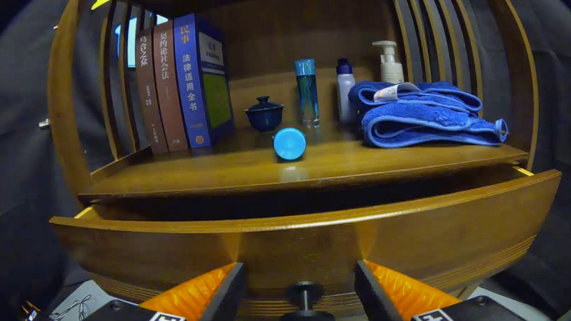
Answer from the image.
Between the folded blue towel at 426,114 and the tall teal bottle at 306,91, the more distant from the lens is the tall teal bottle.
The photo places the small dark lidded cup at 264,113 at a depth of 15.4 in.
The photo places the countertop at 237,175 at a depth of 8.0 in.
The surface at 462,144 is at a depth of 8.2 in.
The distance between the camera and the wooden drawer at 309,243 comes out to 4.9 in.
